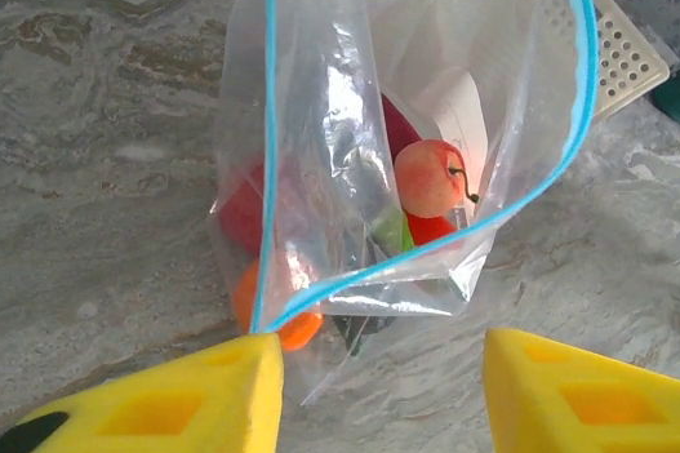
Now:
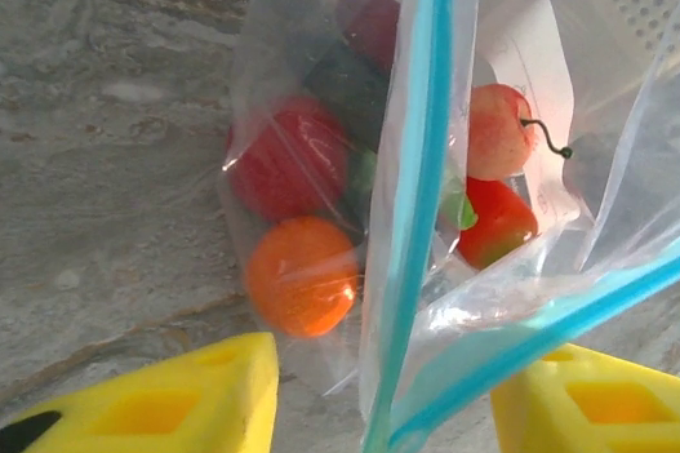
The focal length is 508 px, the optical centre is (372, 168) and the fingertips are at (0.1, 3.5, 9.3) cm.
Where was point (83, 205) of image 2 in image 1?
[99, 248]
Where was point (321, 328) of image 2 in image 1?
[295, 344]
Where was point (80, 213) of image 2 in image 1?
[97, 255]
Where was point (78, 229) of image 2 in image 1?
[95, 268]
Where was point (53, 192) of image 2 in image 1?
[75, 239]
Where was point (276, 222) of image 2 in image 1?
[256, 255]
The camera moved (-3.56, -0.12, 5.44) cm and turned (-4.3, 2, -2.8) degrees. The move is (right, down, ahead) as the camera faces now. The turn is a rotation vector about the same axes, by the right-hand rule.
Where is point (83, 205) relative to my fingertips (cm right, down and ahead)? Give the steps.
In image 1: (99, 248)
Lens distortion: small
Corrected for the turn = (99, 248) rotated by (4.3, -2, 2.8) degrees = (75, 197)
Disparity in x = 75 − 83 = -8 px, too small to triangulate
Depth ≈ 27.1 cm
Right of the camera ≈ -15.6 cm
Down from the camera ≈ 2.0 cm
From the fingertips = (right, down, depth) − fingertips = (-15.6, 2.0, 27.1) − (0.1, 3.5, 9.3) = (-15.7, -1.5, 17.8) cm
Between the fingers? no
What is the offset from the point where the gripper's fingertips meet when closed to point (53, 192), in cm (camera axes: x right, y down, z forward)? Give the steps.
In image 1: (75, 239)
Lens distortion: small
Corrected for the turn = (75, 239) rotated by (4.3, -2, 2.8) degrees = (51, 186)
Disparity in y = 186 − 192 = -6 px, too small to triangulate
Depth ≈ 26.7 cm
Right of the camera ≈ -17.0 cm
Down from the camera ≈ 1.3 cm
From the fingertips = (right, down, depth) − fingertips = (-17.0, 1.3, 26.7) − (0.1, 3.5, 9.3) = (-17.1, -2.2, 17.4) cm
Between the fingers? no
